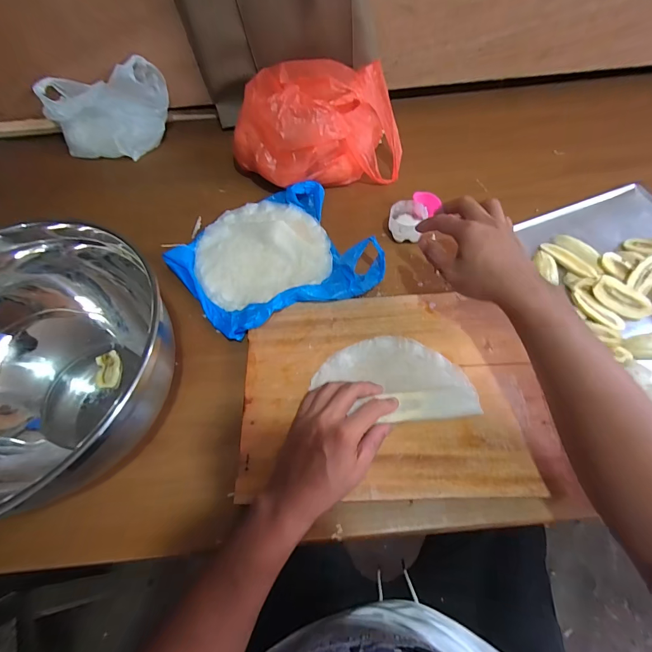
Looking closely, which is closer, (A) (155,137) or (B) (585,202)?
(B) (585,202)

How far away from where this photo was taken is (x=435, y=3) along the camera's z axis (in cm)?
59.8

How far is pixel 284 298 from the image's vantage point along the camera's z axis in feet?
1.499

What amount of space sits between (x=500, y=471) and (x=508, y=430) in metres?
0.046

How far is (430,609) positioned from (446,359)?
1.079ft

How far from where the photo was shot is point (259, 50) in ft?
1.988

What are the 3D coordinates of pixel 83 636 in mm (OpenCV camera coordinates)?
(-667, 853, 939)

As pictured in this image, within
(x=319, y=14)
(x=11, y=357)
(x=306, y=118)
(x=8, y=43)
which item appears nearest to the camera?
(x=11, y=357)

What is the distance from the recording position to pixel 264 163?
1.840 ft

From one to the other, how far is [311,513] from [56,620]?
3.482ft

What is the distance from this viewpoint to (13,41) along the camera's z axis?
1.967 feet

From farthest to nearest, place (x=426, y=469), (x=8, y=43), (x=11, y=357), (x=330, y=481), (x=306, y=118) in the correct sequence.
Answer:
(x=8, y=43)
(x=306, y=118)
(x=11, y=357)
(x=426, y=469)
(x=330, y=481)

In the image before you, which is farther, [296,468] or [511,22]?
[511,22]

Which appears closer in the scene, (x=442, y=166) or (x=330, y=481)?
(x=330, y=481)

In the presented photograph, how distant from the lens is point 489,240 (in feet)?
1.188

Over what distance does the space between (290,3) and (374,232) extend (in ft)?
1.247

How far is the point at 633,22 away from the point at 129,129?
96.2 cm

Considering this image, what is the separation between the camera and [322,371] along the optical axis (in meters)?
0.427

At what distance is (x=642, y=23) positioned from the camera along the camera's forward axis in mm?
631

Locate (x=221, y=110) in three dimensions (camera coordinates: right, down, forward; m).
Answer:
(-0.216, -0.444, 0.705)

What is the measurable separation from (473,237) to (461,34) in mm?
537

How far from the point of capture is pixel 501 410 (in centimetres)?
39.8

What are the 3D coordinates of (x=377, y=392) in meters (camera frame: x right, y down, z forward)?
(0.059, 0.077, 0.393)
